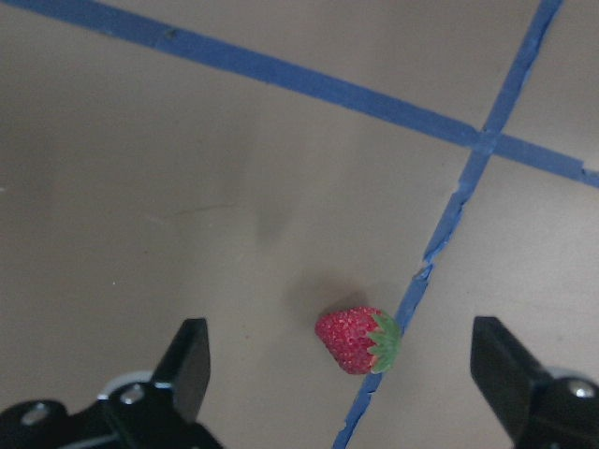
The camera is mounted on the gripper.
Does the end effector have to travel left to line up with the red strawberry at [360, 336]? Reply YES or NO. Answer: NO.
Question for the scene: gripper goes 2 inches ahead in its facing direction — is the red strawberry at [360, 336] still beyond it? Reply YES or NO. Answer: NO.
